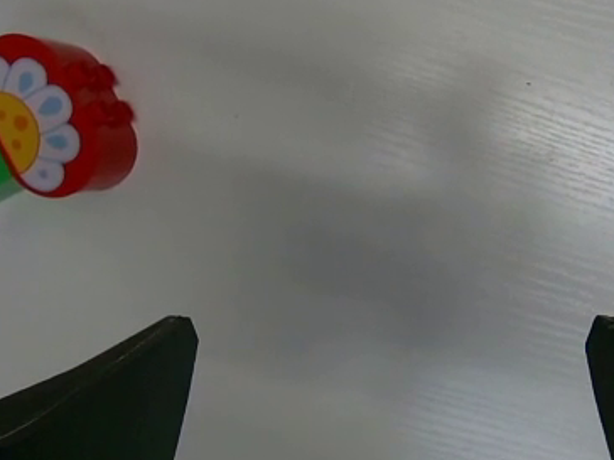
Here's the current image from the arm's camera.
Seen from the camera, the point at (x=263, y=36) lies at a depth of 269 mm.
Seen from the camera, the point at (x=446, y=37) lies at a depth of 253 mm.
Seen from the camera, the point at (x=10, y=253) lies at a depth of 310 mm.
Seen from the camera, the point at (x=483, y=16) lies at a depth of 248 mm.
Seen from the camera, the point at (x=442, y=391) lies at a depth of 276 mm.
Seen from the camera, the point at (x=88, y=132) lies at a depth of 260 mm.
